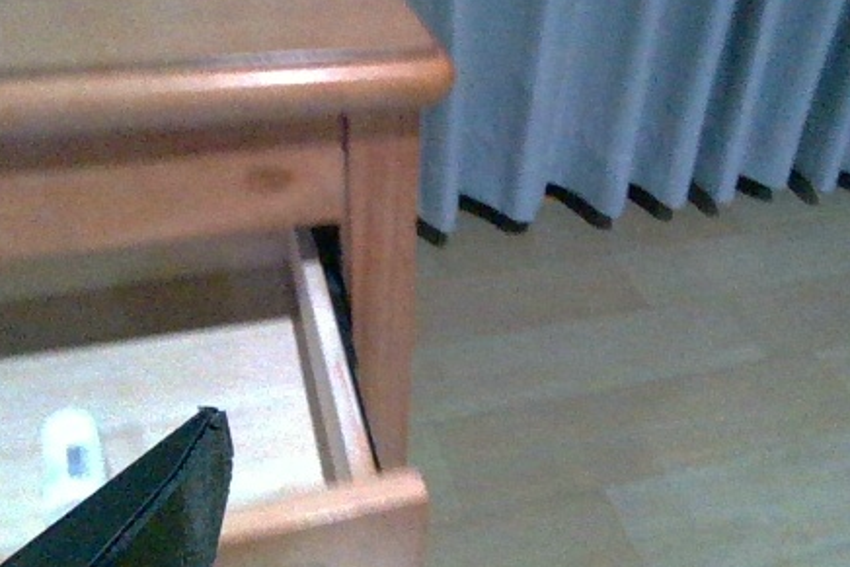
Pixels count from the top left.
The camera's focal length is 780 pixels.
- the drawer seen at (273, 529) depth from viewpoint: 0.27 m.
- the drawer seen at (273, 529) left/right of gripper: Left.
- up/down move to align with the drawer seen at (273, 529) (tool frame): Down: 0.15 m.
